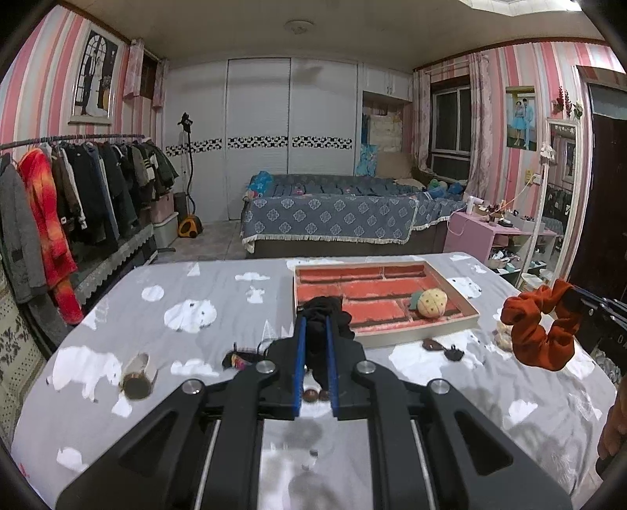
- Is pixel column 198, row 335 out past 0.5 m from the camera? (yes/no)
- no
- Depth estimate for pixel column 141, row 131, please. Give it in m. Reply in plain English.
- 2.25 m.
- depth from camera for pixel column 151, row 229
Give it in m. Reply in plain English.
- About 2.22 m.
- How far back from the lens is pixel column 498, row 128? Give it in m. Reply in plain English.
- 1.72 m or so.
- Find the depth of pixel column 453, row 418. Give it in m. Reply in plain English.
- Around 0.04 m.
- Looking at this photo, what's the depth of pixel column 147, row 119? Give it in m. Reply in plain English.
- It's roughly 2.35 m from the lens.
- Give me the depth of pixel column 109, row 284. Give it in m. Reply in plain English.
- 1.37 m from the camera.
